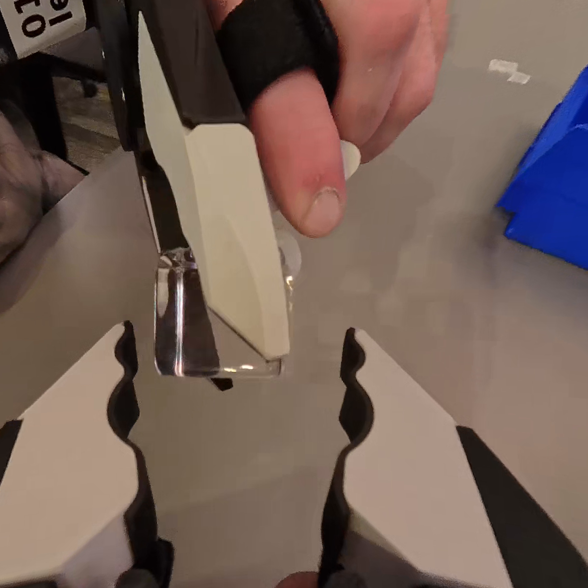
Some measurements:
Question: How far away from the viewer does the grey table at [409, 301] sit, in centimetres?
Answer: Maybe 34.1 centimetres.

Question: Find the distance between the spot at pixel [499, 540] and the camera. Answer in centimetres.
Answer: It's 6.5 centimetres away.

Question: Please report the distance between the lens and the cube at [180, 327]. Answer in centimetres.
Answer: The camera is 11.4 centimetres from the cube at [180, 327].

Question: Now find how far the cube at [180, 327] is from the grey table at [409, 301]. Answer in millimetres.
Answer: That's roughly 258 millimetres.

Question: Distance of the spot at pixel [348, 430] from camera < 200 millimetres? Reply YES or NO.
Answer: YES

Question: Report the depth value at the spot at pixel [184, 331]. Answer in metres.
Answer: 0.113 metres or so.

